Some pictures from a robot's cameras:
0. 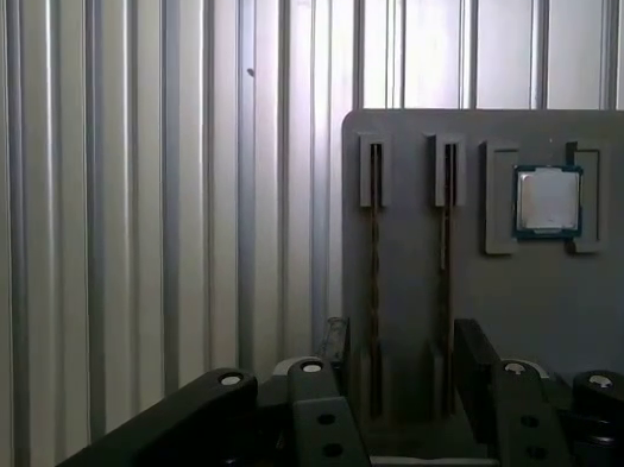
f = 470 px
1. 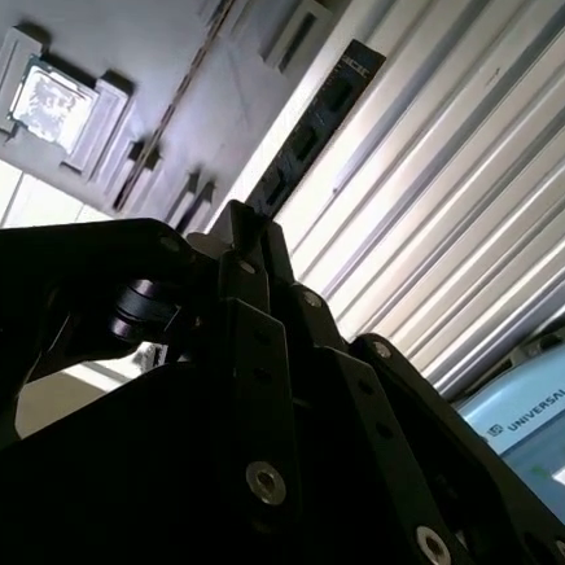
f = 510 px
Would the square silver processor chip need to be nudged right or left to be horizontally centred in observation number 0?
Left.
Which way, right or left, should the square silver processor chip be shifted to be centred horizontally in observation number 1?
Right.
